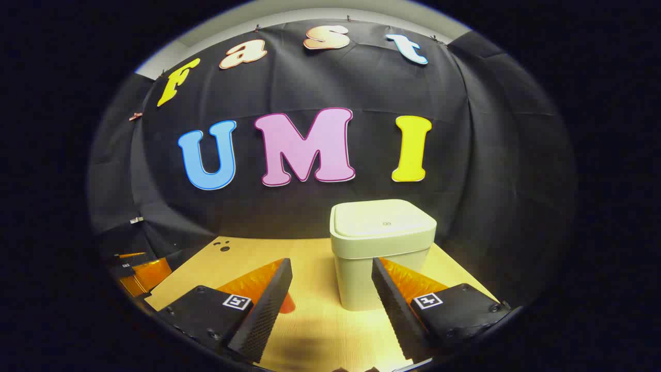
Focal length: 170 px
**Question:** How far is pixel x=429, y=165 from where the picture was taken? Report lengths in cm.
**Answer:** 61.3 centimeters, roughly.

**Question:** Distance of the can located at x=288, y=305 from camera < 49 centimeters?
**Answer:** Yep.

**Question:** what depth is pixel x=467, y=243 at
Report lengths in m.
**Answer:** Depth: 0.614 meters.

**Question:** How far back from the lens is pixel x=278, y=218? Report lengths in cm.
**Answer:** 68.5 centimeters from the camera.

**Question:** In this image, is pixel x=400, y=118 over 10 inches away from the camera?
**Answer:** Yep.

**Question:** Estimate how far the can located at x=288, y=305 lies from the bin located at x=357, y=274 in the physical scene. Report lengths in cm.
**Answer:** Approximately 21.2 centimeters.

